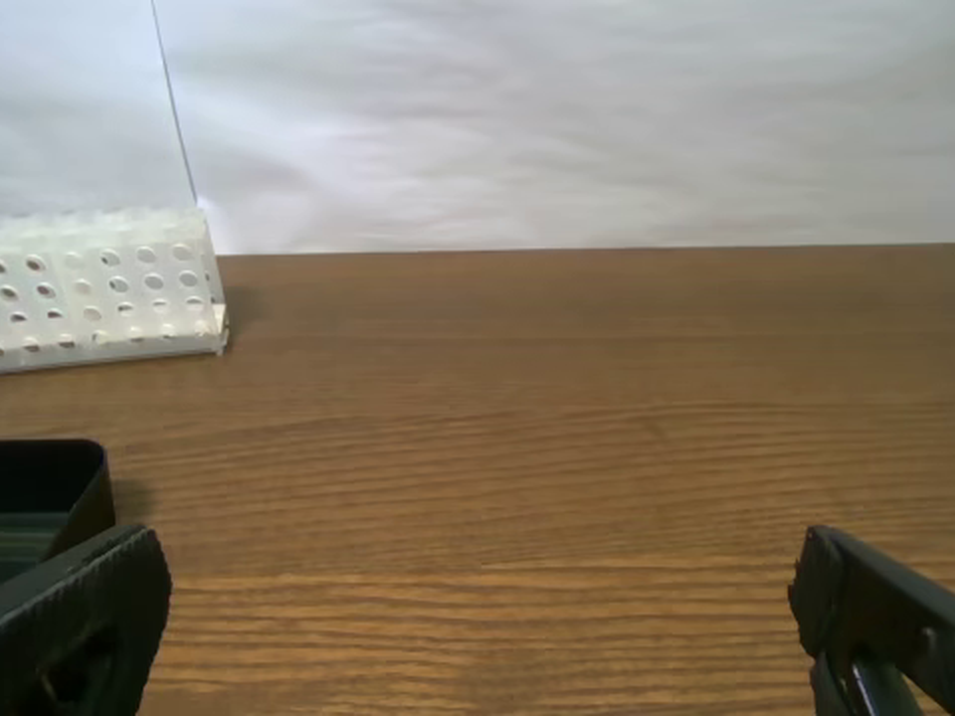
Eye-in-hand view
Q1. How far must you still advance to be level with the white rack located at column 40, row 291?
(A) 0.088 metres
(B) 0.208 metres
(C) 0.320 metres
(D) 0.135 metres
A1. (C) 0.320 metres

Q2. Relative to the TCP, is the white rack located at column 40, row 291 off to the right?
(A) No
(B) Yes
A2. (A) No

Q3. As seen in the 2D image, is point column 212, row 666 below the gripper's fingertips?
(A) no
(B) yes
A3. (B) yes

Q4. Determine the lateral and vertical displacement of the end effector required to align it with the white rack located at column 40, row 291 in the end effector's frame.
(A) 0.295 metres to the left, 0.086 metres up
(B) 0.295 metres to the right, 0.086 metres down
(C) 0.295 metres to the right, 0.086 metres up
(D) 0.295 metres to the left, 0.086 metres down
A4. (D) 0.295 metres to the left, 0.086 metres down

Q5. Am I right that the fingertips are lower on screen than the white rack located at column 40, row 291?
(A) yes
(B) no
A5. (A) yes

